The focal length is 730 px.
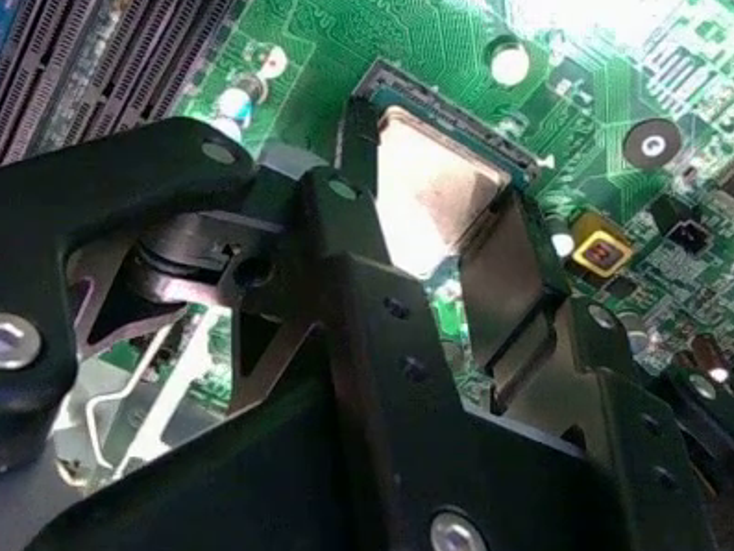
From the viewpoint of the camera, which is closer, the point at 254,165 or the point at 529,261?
the point at 254,165

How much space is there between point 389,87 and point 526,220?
3.8cm

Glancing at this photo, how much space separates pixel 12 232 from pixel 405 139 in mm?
86

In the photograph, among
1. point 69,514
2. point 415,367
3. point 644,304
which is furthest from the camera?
point 644,304

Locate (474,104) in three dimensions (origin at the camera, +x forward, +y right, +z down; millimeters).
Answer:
(147, 22, -35)

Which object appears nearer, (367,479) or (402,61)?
(367,479)

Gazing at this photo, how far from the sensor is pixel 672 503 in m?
0.09

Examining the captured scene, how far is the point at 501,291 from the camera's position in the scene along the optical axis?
5.53 inches

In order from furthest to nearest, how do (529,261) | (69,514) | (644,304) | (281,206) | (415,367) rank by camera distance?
1. (644,304)
2. (529,261)
3. (281,206)
4. (415,367)
5. (69,514)

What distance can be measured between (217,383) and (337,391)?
122 mm

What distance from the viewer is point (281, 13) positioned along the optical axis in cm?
13.6

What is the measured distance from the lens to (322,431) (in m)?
0.08

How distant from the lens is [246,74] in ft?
0.47

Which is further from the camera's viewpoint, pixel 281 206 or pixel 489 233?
pixel 489 233

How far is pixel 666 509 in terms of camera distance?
83 millimetres

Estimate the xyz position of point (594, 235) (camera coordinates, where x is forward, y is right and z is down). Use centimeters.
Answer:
(15.8, 4.9, -0.9)

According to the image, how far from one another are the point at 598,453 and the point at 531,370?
31 millimetres

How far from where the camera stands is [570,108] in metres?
0.15

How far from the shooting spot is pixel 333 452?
0.249ft

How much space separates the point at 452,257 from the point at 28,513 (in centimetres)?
11.3

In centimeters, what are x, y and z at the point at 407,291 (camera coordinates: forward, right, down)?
(9.5, 0.5, 0.2)

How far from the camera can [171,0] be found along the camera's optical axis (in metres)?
0.13
